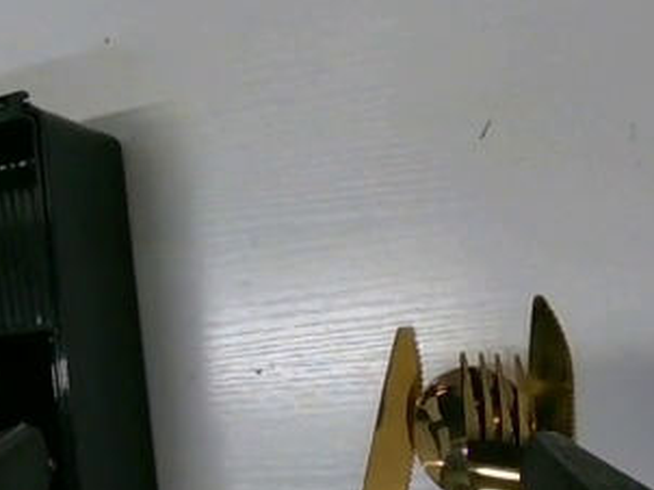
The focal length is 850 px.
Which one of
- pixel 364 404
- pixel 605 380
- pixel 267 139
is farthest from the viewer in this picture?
pixel 267 139

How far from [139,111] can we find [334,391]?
133mm

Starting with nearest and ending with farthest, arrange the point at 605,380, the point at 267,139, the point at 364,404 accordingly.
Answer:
the point at 605,380 < the point at 364,404 < the point at 267,139

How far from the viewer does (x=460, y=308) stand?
0.948 ft

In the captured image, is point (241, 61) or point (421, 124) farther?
point (241, 61)

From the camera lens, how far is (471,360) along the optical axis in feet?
0.937

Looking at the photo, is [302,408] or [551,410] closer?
[551,410]

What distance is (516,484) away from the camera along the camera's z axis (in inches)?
10.59

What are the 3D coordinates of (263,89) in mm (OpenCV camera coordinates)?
(-24, -56, 320)

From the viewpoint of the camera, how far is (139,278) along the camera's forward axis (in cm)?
33.1

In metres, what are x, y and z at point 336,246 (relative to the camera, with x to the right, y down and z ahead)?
(0.003, 0.001, 0.305)

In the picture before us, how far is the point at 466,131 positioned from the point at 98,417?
0.525ft

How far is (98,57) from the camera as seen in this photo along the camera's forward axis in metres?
0.344

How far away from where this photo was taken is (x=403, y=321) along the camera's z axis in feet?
0.967

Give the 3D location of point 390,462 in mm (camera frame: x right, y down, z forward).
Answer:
(22, 76, 291)

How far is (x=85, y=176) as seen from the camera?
309 millimetres

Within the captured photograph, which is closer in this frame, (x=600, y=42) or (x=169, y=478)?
(x=600, y=42)

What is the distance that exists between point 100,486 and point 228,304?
0.263ft

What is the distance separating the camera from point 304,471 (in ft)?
0.992

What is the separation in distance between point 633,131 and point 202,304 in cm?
16.2

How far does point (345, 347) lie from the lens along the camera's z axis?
30.1cm

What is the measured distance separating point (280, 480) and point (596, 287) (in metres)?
0.130

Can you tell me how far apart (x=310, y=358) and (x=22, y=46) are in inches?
7.02
